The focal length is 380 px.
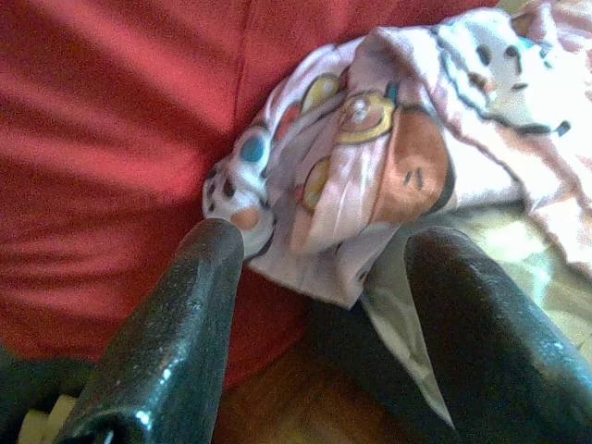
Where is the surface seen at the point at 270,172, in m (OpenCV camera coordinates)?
(-0.025, -0.051, 0.384)

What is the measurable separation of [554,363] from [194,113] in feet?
1.02

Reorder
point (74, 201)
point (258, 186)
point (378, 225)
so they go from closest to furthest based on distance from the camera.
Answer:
point (74, 201) → point (378, 225) → point (258, 186)

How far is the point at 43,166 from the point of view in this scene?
0.24 m

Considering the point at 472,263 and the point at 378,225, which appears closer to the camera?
the point at 472,263

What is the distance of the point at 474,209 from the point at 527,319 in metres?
0.32

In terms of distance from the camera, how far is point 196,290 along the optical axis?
67 millimetres

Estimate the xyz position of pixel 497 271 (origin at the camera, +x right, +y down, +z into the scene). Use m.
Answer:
(0.041, 0.010, 0.074)

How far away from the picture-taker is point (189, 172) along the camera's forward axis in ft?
1.18

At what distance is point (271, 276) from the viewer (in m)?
0.40

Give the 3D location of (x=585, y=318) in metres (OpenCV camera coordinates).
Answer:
(0.246, 0.082, 0.311)

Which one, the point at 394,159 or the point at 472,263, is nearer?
the point at 472,263

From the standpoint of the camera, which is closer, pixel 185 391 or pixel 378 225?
pixel 185 391

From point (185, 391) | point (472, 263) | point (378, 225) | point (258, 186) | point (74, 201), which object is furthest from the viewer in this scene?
point (258, 186)

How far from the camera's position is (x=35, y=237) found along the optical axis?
0.927 feet

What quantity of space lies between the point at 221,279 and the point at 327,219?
10.11 inches

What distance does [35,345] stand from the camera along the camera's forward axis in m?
0.36

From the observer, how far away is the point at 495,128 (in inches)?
14.41

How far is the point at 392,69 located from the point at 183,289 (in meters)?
0.38

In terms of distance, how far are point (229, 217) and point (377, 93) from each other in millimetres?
197

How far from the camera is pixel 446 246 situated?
88 mm

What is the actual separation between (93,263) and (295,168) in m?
0.21

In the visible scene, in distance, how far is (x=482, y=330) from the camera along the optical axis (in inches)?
2.61
